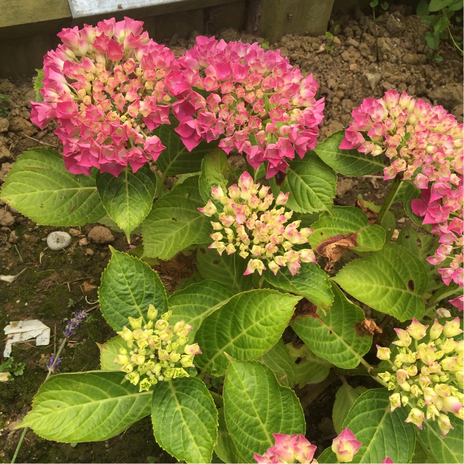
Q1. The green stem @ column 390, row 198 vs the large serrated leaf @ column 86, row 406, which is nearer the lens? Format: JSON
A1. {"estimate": "large serrated leaf"}

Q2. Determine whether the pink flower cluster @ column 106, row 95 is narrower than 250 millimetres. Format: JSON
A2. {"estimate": true}

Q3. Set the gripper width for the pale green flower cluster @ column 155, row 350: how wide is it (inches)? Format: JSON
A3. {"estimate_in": 3.0}

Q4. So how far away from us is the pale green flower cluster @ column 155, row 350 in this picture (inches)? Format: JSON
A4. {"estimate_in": 24.4}

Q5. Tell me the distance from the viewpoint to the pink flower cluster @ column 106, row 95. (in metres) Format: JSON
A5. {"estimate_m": 0.677}

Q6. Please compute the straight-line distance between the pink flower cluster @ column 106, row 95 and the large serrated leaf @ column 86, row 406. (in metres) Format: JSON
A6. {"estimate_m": 0.302}

